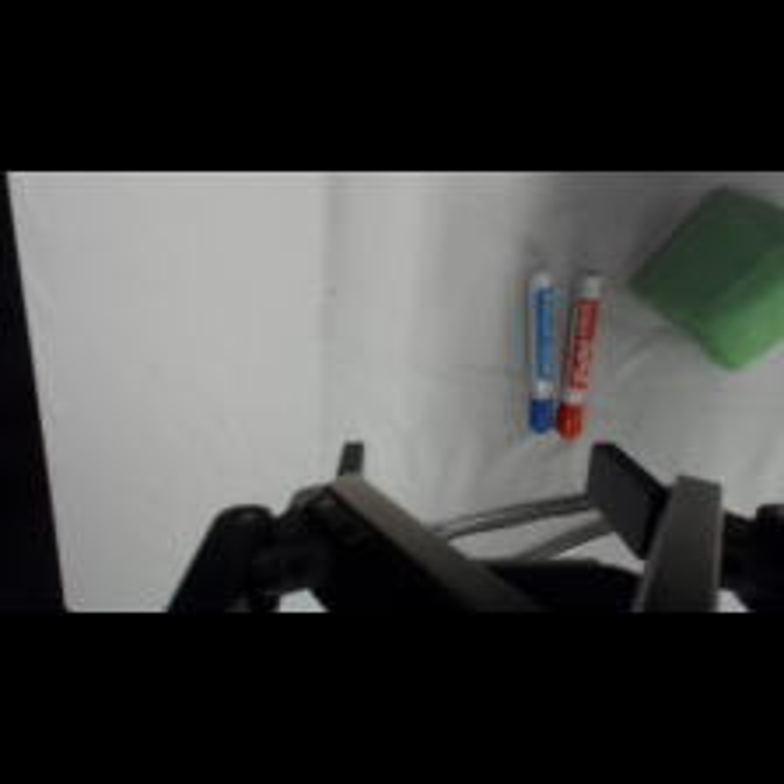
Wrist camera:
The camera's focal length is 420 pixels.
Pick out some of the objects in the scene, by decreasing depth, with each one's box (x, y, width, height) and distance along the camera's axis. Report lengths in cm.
- blue marker: [528, 273, 25, 161], 32.1 cm
- red marker: [556, 276, 46, 165], 31.6 cm
- green block: [630, 189, 154, 182], 26.3 cm

